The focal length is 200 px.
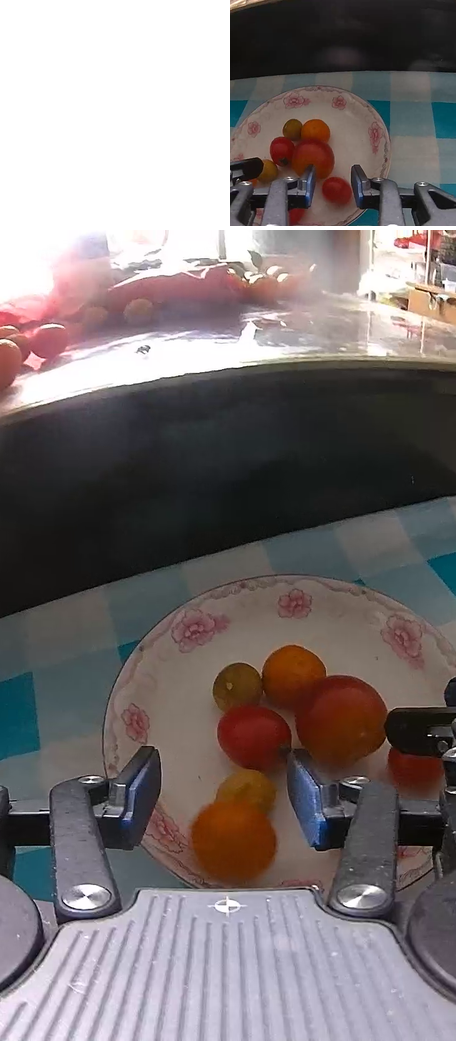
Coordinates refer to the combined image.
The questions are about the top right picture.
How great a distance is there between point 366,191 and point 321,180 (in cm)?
11.1

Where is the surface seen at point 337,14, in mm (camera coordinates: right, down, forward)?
(-5, -121, 229)

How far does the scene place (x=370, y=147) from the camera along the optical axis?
0.689 feet

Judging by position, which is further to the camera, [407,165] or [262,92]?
[262,92]

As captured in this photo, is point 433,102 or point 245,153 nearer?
point 245,153

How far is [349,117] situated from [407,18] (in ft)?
0.463

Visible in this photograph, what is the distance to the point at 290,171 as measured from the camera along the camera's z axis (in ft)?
0.689

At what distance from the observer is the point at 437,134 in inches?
8.79

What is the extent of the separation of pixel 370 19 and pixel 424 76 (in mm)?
114

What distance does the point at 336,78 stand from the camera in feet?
0.986

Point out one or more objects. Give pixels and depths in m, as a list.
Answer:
- small red cherry tomato [337,189]: 0.170 m

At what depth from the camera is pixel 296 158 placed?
186 millimetres

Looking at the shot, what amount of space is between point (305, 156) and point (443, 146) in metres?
0.155

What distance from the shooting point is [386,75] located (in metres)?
0.288

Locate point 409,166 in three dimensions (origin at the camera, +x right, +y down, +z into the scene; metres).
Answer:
(0.072, 0.057, 0.205)

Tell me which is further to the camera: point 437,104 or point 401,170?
point 437,104

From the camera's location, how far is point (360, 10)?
0.221 m

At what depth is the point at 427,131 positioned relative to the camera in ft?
0.749
